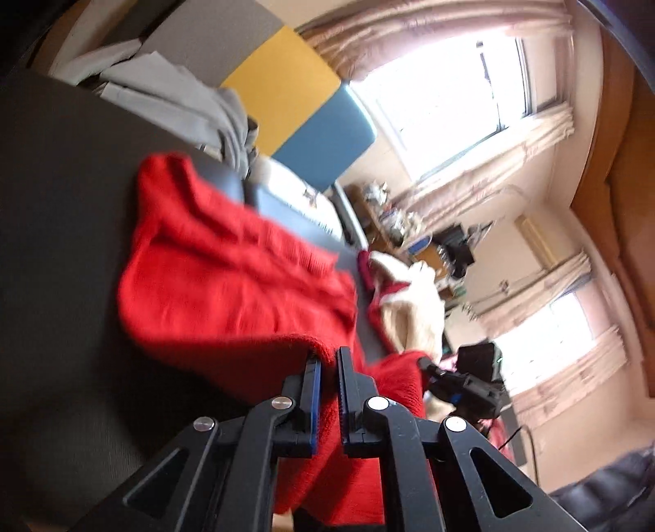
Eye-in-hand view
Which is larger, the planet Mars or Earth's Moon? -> Mars
depth of the red knitted sweater seen at <229, 282>
I need it in cm. Round it. -> about 30 centimetres
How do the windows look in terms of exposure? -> Very bright and overexposed
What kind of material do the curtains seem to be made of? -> Fabric
Estimate the camera's range to the point at <512, 224>. I need it in cm. Round it. -> about 270 centimetres
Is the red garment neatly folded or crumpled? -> Crumpled
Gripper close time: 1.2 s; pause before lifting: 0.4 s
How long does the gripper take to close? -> 1.2 s
